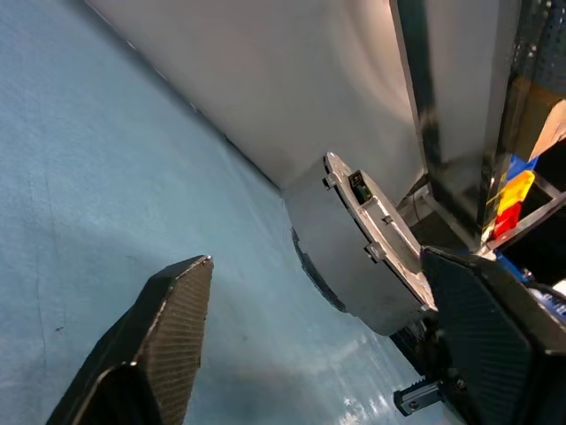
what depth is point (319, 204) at About 13.2 cm
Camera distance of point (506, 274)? About 7.5 cm
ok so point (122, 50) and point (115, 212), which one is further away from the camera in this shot Point (122, 50)
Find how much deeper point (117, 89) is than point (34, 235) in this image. About 19.4 cm
